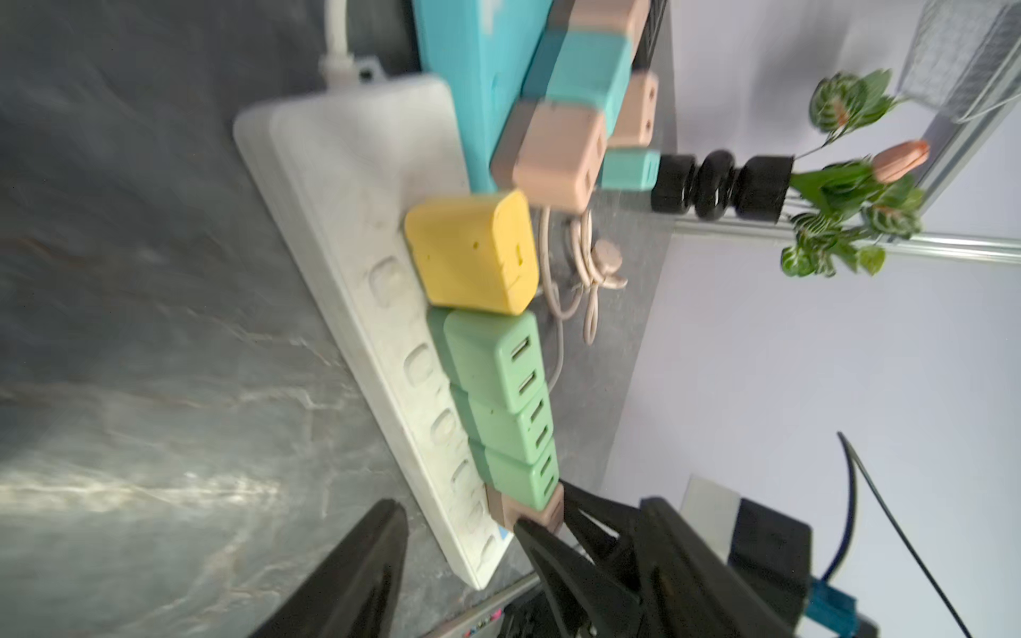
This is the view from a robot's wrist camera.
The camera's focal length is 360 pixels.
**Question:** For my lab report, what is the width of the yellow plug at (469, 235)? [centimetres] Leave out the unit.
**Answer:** 4.9

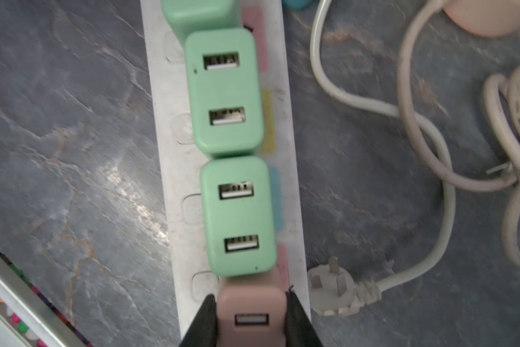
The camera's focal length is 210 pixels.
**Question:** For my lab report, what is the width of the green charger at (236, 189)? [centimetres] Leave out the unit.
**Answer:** 2.6

